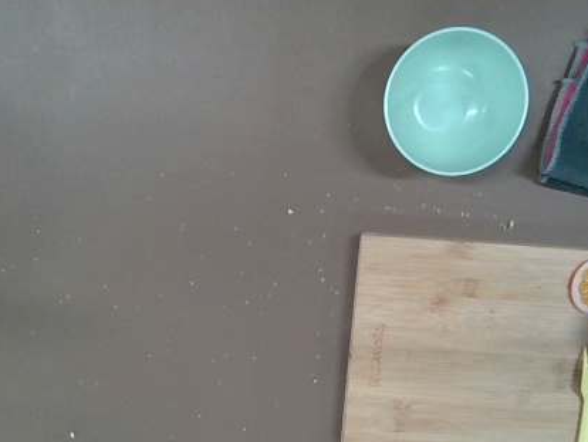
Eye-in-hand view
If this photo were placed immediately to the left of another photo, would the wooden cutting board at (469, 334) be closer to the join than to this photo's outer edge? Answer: yes
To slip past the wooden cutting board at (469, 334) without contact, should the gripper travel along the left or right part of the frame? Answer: left
